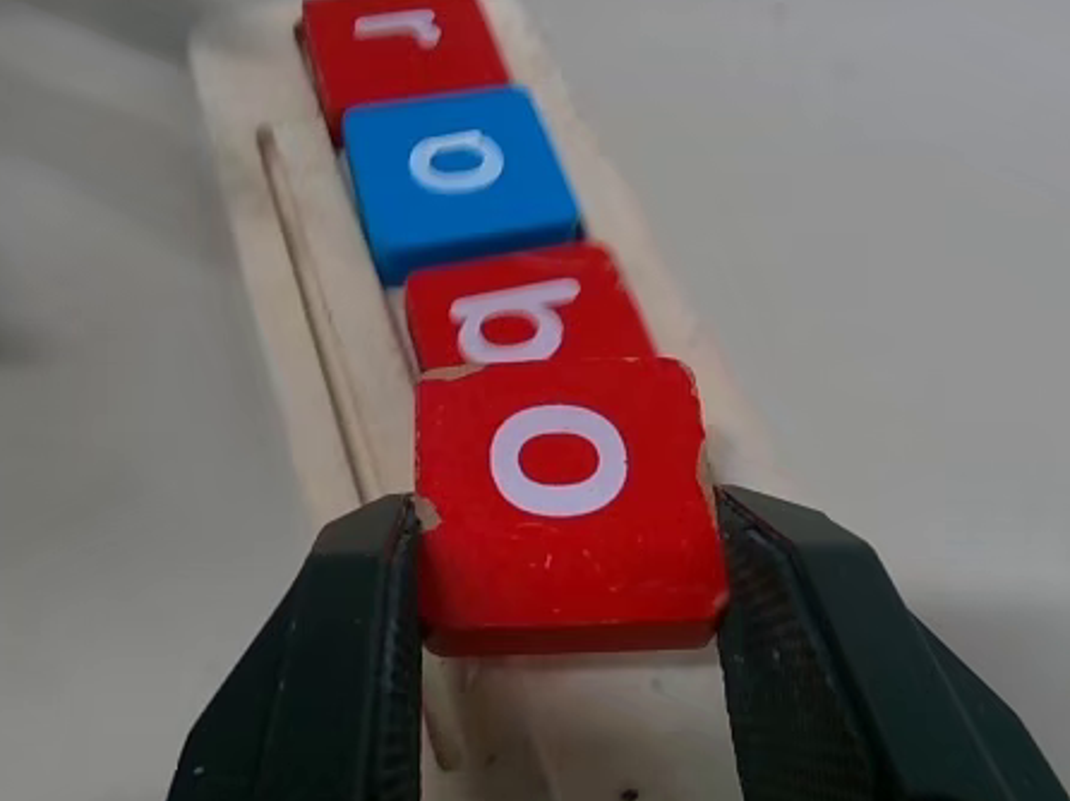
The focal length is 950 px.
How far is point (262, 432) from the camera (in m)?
0.13
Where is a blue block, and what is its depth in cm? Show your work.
Location: (454, 173)
Edge pixels: (358, 200), (551, 152)
Size in the image = sqrt((551 - 358)^2 + (200 - 152)^2) = 199 px
Real size ≈ 2.7 cm
Distance = focal length * real size / size in the image = 950 * 2.7 / 199 = 12.9 cm
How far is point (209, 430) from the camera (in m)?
0.13
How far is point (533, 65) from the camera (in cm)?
15.3
